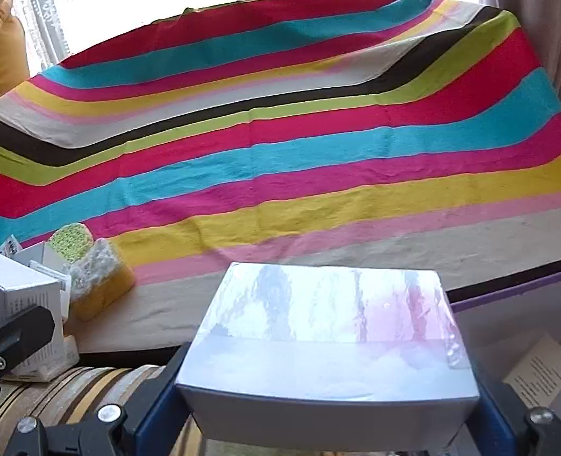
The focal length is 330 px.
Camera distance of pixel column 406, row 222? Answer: ~10.4 inches
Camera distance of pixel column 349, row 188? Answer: ~12.0 inches
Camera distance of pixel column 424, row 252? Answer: ~9.5 inches
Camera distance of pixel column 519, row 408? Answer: ~2.4 inches
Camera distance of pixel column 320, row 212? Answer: ~11.3 inches
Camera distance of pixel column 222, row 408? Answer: ~3.3 inches
